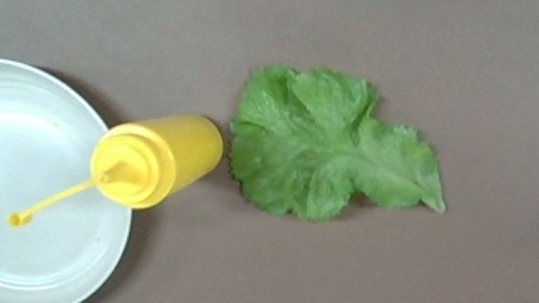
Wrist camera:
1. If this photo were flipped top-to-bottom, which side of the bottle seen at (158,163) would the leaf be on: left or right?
Right.
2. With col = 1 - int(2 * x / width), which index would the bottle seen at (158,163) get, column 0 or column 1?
Column 1.
